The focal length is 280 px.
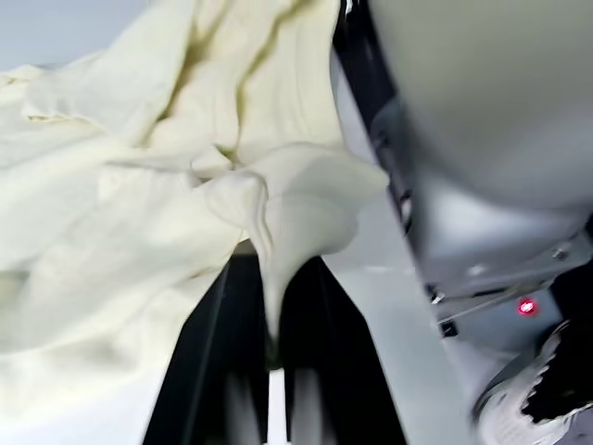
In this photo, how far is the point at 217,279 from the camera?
6.4 centimetres

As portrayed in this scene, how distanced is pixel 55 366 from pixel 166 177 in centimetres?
12.0

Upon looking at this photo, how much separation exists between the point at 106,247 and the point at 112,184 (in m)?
0.043

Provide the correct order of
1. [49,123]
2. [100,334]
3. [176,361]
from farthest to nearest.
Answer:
[49,123] > [100,334] > [176,361]

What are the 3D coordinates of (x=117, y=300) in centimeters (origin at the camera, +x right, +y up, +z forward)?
(-9.8, -3.5, 15.3)

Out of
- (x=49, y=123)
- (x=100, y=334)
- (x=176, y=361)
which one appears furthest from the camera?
(x=49, y=123)

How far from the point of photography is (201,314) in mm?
59

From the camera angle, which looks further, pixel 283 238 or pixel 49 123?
pixel 49 123

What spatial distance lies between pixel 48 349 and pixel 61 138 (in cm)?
14.6

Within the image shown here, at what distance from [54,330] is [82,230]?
0.061 m

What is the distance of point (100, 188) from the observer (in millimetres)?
186

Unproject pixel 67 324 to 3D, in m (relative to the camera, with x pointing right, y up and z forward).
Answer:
(-0.128, -0.049, 0.156)

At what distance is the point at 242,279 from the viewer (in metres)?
0.063

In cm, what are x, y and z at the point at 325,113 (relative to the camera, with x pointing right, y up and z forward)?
(1.8, 7.7, 17.7)

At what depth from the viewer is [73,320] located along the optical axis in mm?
156

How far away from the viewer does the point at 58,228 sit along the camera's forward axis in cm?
18.4

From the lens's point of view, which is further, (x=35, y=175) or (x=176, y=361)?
(x=35, y=175)

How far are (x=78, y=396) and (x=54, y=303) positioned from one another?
2.15 inches

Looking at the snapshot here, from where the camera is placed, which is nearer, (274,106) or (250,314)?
(250,314)

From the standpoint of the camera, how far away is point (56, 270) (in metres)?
0.173

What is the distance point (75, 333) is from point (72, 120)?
0.511 feet

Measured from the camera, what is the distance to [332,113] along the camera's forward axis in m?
0.177

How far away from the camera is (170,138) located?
0.189 meters
